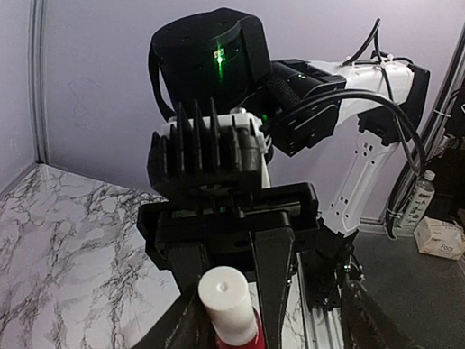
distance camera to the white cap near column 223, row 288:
8 cm.
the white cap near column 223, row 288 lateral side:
Left.
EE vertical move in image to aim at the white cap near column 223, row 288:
Up.
